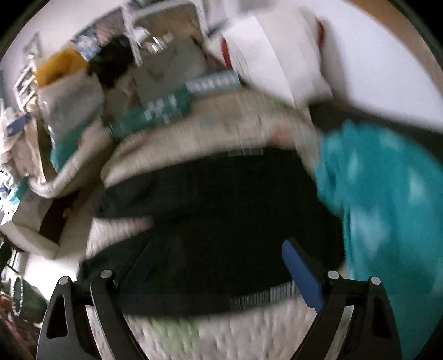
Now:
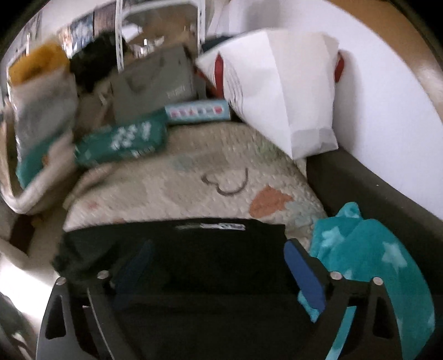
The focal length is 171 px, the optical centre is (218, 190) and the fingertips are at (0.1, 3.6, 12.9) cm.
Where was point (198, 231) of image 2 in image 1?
[224, 157]
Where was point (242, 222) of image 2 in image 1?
[261, 149]
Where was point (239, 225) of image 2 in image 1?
[259, 151]
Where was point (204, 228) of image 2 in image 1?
[229, 156]
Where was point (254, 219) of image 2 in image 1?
[270, 147]
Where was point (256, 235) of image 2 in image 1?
[273, 156]
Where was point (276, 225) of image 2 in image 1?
[288, 150]
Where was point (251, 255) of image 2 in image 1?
[270, 167]
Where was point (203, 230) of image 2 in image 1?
[229, 157]
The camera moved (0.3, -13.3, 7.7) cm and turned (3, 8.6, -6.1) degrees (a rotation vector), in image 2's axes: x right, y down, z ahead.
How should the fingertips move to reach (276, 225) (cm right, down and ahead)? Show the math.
Match in image 1: (288, 150)
Lens distortion: too large to triangulate
Estimated depth: about 29.5 cm
Right of the camera: about 10.5 cm
Down from the camera: about 6.4 cm
From the fingertips = (right, down, depth) - fingertips = (10.5, 6.4, 29.5) - (0.1, 3.6, 12.9) = (10.4, 2.8, 16.6) cm
Between the fingers? no
